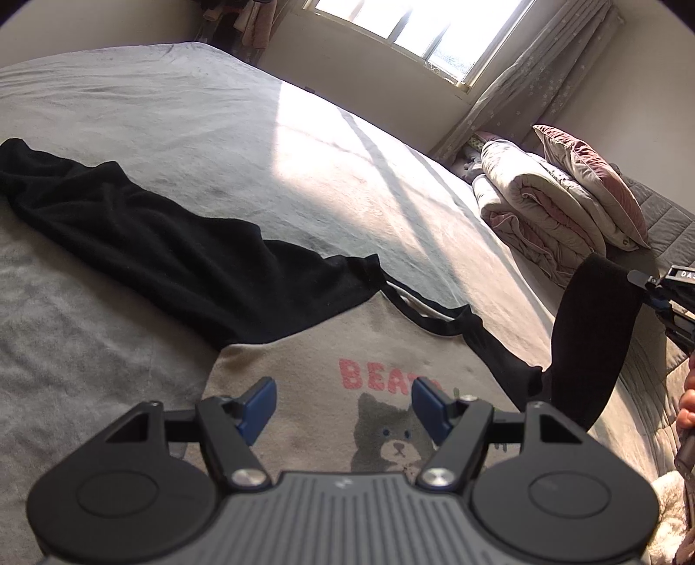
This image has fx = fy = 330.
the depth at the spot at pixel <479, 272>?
About 58.1 centimetres
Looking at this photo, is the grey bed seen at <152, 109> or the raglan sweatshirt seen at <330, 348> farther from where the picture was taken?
The grey bed
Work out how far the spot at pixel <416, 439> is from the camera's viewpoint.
About 23.7 centimetres
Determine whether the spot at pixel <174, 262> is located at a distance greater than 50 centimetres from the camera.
Nope
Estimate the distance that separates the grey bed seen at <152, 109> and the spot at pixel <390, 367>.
About 55.6 centimetres
